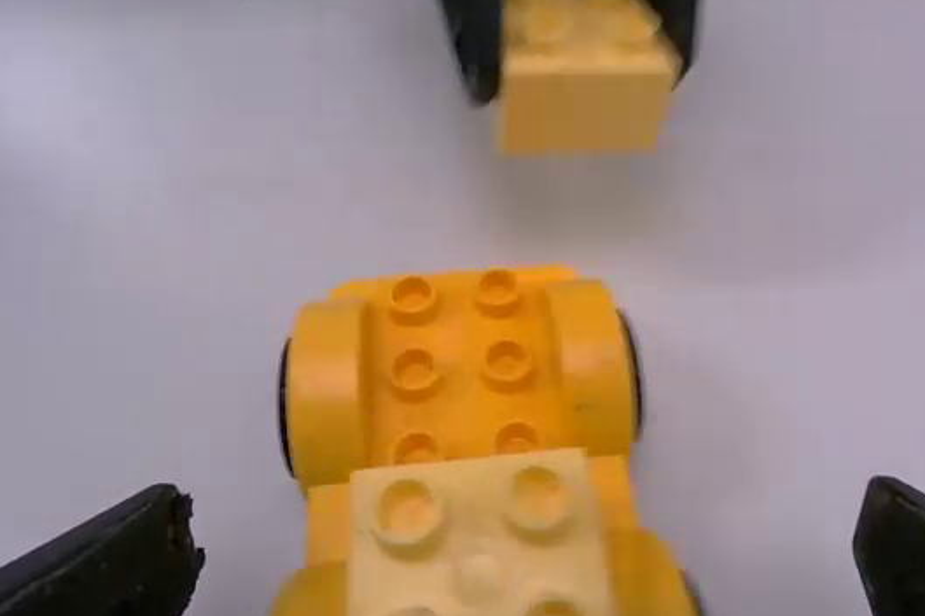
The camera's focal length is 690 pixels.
Operator: Does reaching the studded yellow block seen at 590,60 with the camera take a longer move than reaching the small yellow block seen at 479,574?
Robot: yes
Operator: Treating the image as a 2D array with row 0 at the bottom, is the small yellow block seen at 479,574 in a lower-numbered row than the studded yellow block seen at 590,60?
Robot: yes
Operator: Reading the picture as a north-up map, is the small yellow block seen at 479,574 further north than the studded yellow block seen at 590,60?
Robot: no
